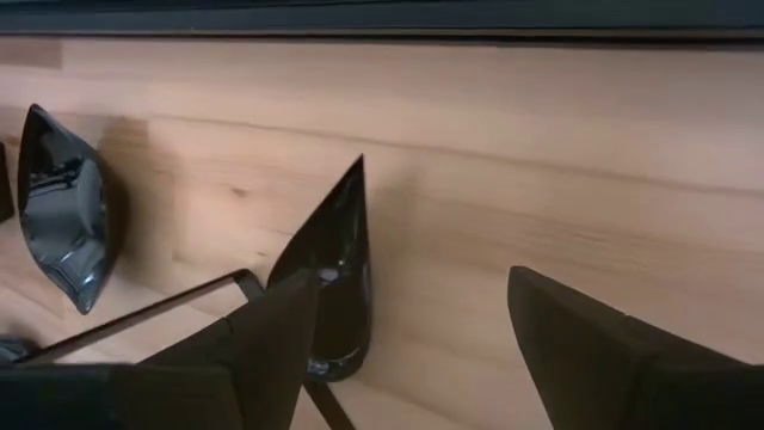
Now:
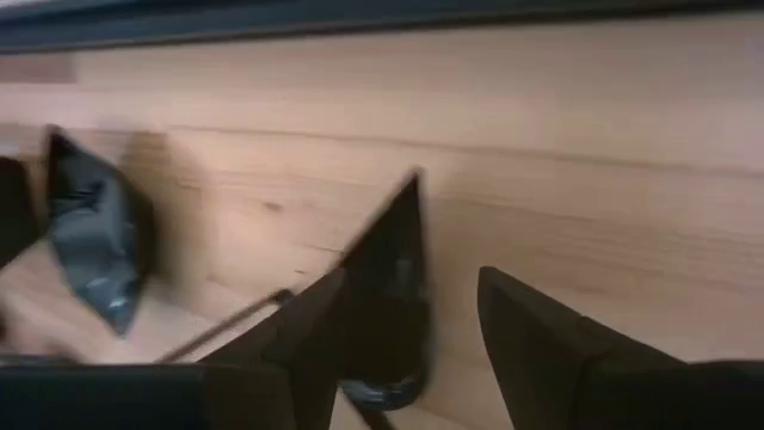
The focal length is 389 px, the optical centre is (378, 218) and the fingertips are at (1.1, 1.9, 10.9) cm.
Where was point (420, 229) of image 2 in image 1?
[365, 215]
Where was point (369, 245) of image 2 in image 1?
[314, 226]
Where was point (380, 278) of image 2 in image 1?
[326, 254]
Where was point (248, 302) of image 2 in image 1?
[207, 280]
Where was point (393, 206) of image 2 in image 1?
[335, 190]
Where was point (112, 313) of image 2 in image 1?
[78, 292]
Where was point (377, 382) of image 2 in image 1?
[324, 357]
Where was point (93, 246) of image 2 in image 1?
[65, 225]
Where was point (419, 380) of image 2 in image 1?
[360, 353]
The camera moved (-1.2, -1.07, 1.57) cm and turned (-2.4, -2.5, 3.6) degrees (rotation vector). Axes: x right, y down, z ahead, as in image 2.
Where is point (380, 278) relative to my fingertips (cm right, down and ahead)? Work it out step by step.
Match in image 1: (326, 254)
Lens distortion: small
Without the rotation = (326, 254) rotated by (2.4, 2.5, -3.6) degrees = (345, 240)
Shift in y = 240 - 278 = -38 px
Pixels from centre = 240 - 218 = 22 px
Depth = (focal length · move down - pixels from centre · move ahead) / shift = (389 · (-1.07) - 22 · 1.57) / (-38) = (-416.23 - 34.54) / (-38) = -450.77 / (-38) = 11.9 cm
Right of the camera = (x - centre x) · depth / focal length = (380 - 378) · 11.9 / 389 = 0.1 cm
Down from the camera = (y - centre y) · depth / focal length = (278 - 218) · 11.9 / 389 = 1.8 cm
From the fingertips = (right, down, depth) - fingertips = (0.1, 1.8, 11.9) - (1.1, 1.9, 10.9) = (-1.0, -0.1, 1.0) cm
Is that point where the fingertips would close? maybe
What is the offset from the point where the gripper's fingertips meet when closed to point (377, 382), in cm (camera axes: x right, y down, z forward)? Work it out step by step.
Match in image 1: (324, 357)
Lens distortion: small
Without the rotation = (324, 357) rotated by (2.4, 2.5, -3.6) degrees = (350, 341)
Shift in y = 341 - 382 = -41 px
Pixels from centre = 341 - 218 = 123 px
Depth = (focal length · move down - pixels from centre · move ahead) / shift = (389 · (-1.07) - 123 · 1.57) / (-41) = (-416.23 - 193.11) / (-41) = -609.34 / (-41) = 14.9 cm
Right of the camera = (x - centre x) · depth / focal length = (377 - 378) · 14.9 / 389 = 0.0 cm
Down from the camera = (y - centre y) · depth / focal length = (382 - 218) · 14.9 / 389 = 6.3 cm
From the fingertips = (right, down, depth) - fingertips = (0.0, 6.3, 14.9) - (1.1, 1.9, 10.9) = (-1.1, 4.4, 4.0) cm
Is that point where the fingertips would close? no
